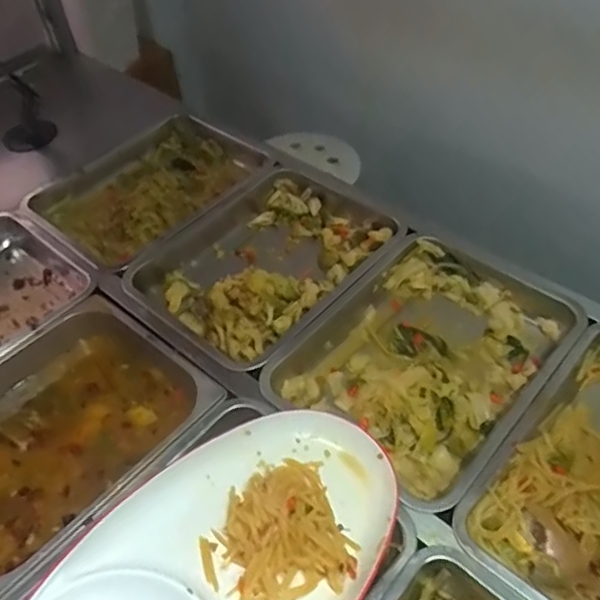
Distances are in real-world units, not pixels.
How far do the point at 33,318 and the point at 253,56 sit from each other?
128.0 centimetres

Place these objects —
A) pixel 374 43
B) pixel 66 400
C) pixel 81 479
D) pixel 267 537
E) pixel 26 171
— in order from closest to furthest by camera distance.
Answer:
pixel 267 537 → pixel 81 479 → pixel 66 400 → pixel 26 171 → pixel 374 43

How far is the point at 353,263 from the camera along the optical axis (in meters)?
0.860

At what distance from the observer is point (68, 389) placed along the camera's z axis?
0.765m

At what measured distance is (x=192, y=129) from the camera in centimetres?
108.4

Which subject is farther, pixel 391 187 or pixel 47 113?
pixel 391 187

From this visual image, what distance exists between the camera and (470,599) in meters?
0.565

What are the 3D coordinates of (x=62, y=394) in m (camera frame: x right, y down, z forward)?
(-0.299, 0.119, 0.765)

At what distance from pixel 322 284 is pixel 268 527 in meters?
0.427

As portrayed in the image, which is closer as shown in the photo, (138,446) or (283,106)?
(138,446)

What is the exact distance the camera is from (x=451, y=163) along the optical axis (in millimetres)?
2176

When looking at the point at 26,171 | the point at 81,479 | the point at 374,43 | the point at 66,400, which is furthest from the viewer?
the point at 374,43

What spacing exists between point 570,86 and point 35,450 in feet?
6.461

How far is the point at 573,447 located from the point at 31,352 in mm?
660

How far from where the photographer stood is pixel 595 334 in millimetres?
718

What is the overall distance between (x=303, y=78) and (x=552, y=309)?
4.475ft

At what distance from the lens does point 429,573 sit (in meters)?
0.570

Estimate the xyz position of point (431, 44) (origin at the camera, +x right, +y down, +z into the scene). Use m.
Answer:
(0.421, -0.819, 1.945)

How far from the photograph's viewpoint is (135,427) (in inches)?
28.48

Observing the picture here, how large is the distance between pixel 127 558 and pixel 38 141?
862 mm

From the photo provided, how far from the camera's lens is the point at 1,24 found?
47.97 inches

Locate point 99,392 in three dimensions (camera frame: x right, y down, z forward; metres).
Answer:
(-0.252, 0.116, 0.764)

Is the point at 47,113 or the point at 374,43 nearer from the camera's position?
the point at 47,113
